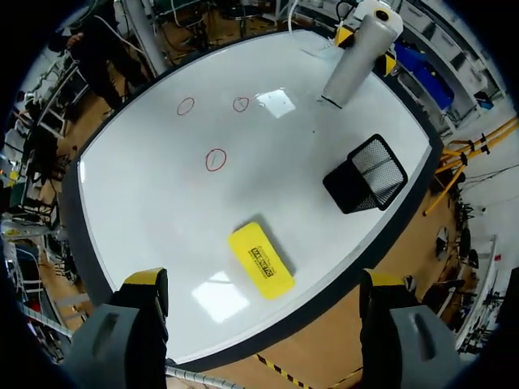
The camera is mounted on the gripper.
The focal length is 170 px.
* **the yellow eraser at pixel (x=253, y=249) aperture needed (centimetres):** 4.7
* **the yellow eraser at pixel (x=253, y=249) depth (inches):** 8.7
